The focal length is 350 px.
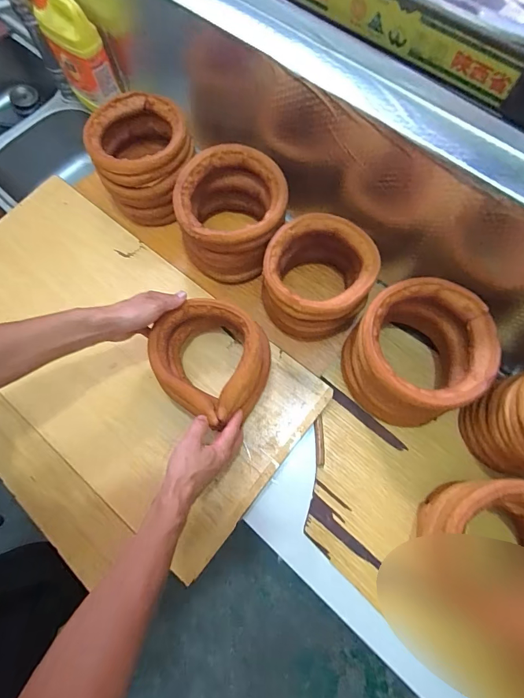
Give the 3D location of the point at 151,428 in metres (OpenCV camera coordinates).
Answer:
(-0.202, 0.145, 0.645)

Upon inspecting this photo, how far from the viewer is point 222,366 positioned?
683 millimetres

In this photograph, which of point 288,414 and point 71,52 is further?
point 71,52

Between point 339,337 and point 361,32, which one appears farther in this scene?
point 339,337

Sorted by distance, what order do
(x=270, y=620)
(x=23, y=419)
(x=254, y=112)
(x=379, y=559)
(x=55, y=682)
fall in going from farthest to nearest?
(x=270, y=620)
(x=254, y=112)
(x=23, y=419)
(x=379, y=559)
(x=55, y=682)

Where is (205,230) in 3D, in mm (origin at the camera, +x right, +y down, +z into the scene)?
(-98, -202, 601)

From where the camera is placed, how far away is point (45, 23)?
2.387ft

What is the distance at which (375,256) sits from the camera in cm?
60.0

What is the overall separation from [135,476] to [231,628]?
94.0cm

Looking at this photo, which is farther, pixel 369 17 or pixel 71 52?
pixel 71 52

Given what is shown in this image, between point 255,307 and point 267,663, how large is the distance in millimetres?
1314

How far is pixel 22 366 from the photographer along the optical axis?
18.51 inches

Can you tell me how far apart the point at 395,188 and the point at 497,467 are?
1.638ft

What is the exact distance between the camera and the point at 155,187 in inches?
27.01

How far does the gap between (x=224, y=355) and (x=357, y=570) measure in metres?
0.43

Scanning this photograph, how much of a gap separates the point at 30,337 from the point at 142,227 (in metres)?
0.42

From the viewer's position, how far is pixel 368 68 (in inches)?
19.37

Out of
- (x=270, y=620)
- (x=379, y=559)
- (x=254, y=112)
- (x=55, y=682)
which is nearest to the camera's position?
(x=55, y=682)

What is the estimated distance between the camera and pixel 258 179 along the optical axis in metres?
0.69

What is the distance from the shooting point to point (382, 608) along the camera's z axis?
566 millimetres

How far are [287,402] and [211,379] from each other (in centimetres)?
15.0

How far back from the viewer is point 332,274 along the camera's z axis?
0.75m

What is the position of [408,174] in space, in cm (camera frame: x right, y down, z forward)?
(24.0, -28.9, 58.5)
